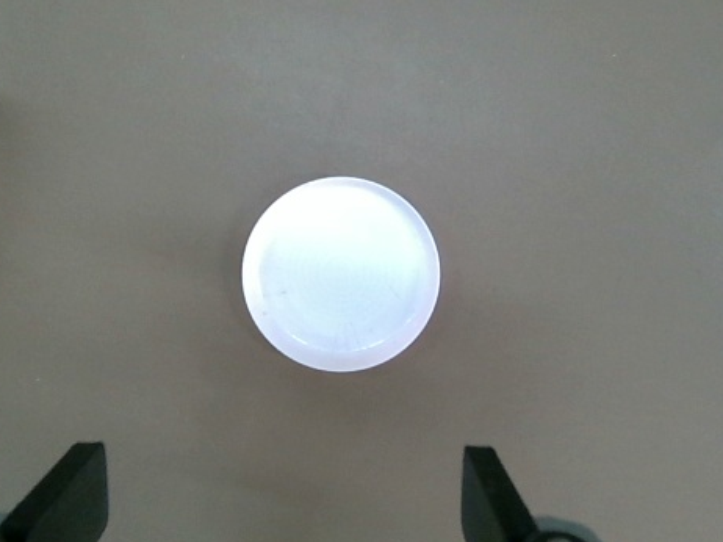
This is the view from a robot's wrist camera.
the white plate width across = 0.187 m
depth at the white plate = 0.576 m
